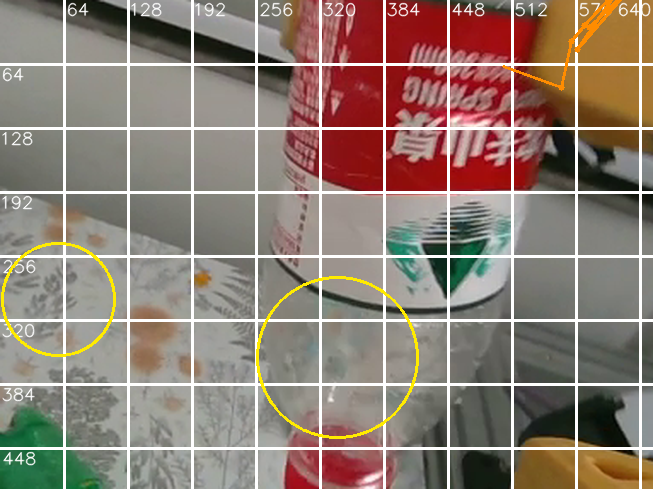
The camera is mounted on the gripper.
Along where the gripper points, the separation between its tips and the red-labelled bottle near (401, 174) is 5.8 cm.
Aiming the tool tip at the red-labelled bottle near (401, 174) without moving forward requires 3.2 cm right and 2.3 cm up.
